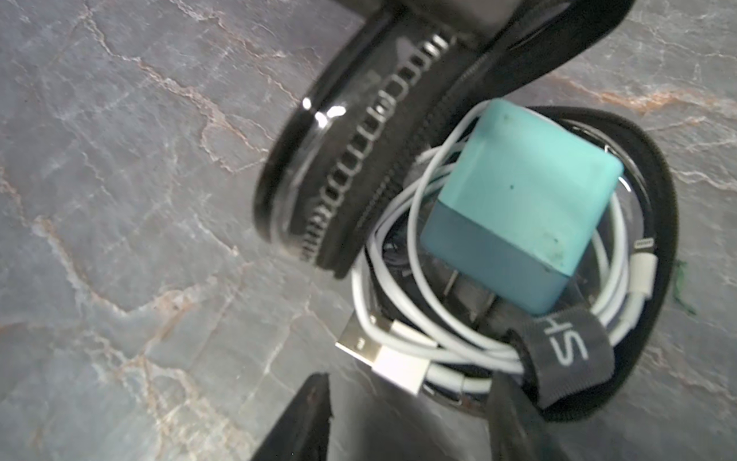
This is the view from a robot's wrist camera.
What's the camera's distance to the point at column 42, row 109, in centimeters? Around 18.2 centimeters
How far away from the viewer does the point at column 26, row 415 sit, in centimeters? Around 13.2 centimeters
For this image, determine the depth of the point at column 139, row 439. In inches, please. Around 5.0 inches
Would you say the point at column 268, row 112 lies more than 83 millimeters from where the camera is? Yes
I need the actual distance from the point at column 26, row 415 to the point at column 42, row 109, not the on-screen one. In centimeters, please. Around 12.1 centimeters
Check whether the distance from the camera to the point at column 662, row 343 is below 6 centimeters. No
